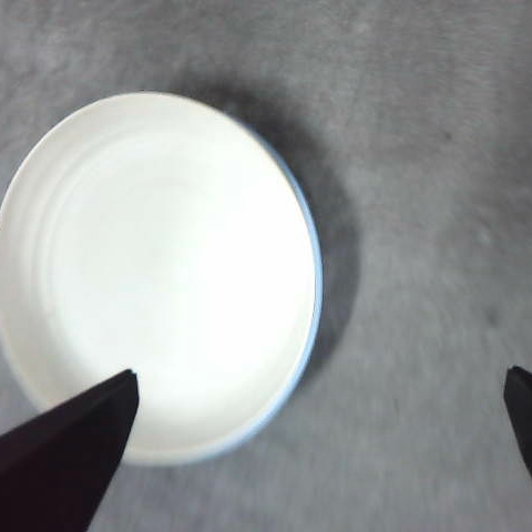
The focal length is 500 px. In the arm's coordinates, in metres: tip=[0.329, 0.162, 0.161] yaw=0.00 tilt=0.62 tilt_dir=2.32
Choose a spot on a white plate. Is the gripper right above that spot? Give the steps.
White plate: at (155, 249)
Going straight down, the gripper lands at: (440, 342)
Gap right in the picture ≈ -0.162 m
Gap up in the picture ≈ 0.049 m
Picture right, in the arm's axes = (cos(yaw), sin(yaw)) = (cos(0.00), sin(0.00)) = (1.000, 0.000)
Picture up, in the arm's axes = (-sin(yaw), cos(yaw)) = (0.000, 1.000)
Move = gap right × picture right + gap up × picture up = -0.162 × (1.000, 0.000) + 0.049 × (0.000, 1.000) = (-0.162, 0.049) m
New position = tip + move = (0.329, 0.162) + (-0.162, 0.049) = (0.167, 0.211) m
Distance to move = √((-0.162)² + 0.049²) = 0.169 m
Lined up (within 0.02 m)? 0.169 ≥ 0.02, so no
